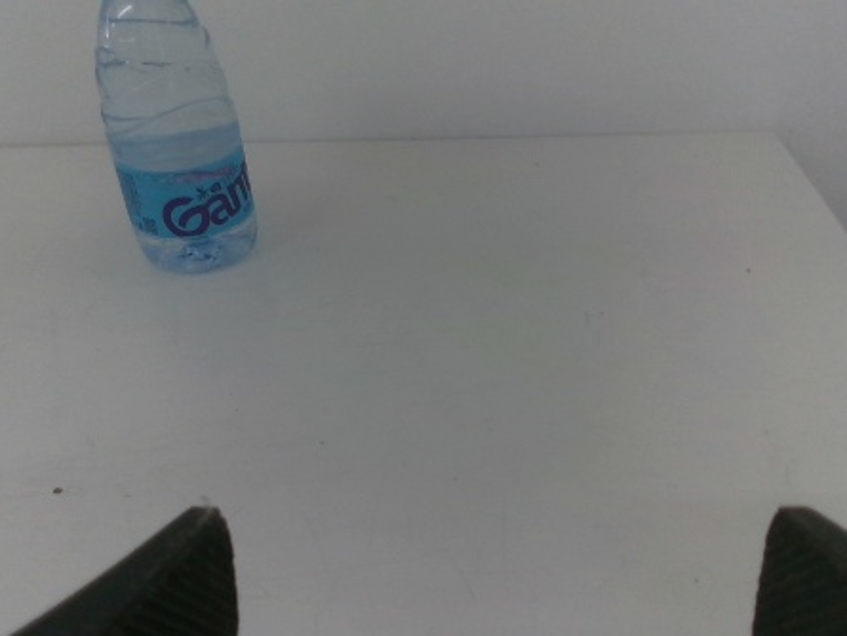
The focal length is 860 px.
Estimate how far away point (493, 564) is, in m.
0.302
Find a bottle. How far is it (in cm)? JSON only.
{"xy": [166, 103], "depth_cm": 42.5}
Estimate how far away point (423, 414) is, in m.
0.368
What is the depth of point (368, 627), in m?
0.282
